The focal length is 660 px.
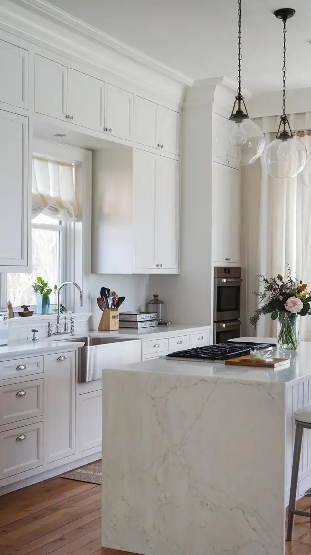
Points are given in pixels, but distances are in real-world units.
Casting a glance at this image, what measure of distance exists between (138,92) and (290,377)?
10.7 feet

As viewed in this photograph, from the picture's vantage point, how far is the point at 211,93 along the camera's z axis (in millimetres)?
5850

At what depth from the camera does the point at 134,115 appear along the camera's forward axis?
213 inches

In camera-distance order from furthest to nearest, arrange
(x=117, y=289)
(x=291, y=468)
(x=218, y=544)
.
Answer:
(x=117, y=289)
(x=291, y=468)
(x=218, y=544)

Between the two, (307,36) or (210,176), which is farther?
(210,176)

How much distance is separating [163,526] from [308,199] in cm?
387

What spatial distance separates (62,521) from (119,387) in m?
0.92

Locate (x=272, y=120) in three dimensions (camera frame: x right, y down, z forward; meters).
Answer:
(1.11, -1.50, 6.37)

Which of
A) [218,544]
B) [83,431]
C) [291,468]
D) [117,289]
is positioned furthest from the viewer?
[117,289]

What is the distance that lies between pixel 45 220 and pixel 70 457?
1.87 meters

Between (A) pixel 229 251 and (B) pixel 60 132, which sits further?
(A) pixel 229 251

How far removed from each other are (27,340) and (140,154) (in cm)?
190

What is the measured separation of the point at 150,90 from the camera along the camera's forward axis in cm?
555

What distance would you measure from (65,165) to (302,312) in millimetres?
2341

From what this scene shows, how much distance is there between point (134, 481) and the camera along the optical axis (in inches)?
122

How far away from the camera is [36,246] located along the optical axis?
202 inches

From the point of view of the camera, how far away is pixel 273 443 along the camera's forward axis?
2810 millimetres

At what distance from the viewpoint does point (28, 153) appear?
4.31 metres

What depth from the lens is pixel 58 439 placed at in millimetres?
4287

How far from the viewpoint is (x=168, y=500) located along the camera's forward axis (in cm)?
303

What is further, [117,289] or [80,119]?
[117,289]

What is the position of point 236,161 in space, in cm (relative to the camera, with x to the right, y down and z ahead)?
(42, -59, 340)

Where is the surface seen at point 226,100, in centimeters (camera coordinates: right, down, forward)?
(65, -162, 609)
